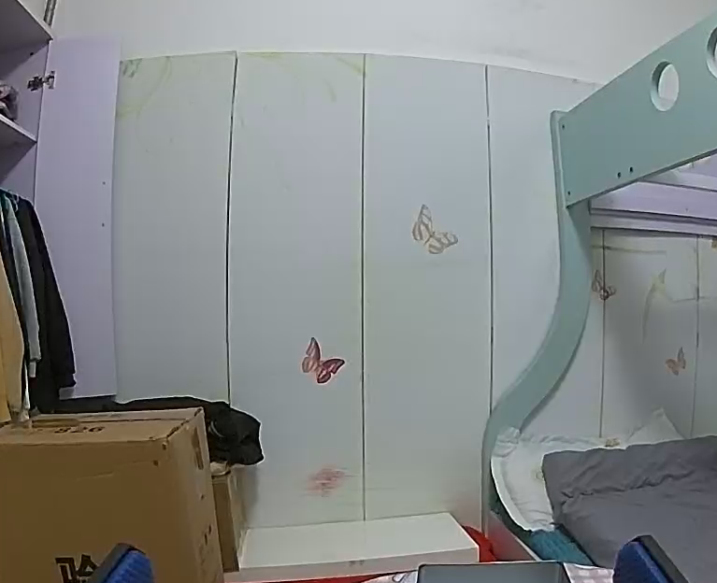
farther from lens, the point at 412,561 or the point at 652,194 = the point at 652,194
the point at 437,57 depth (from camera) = 1.8 m
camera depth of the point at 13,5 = 1.2 m
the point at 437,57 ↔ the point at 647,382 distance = 1.3 m
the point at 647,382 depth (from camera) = 1.7 m
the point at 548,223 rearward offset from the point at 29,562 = 0.9 m
